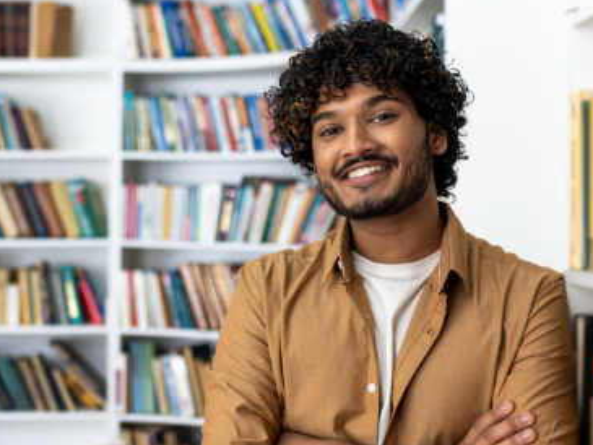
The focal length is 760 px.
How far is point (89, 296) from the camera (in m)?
3.035
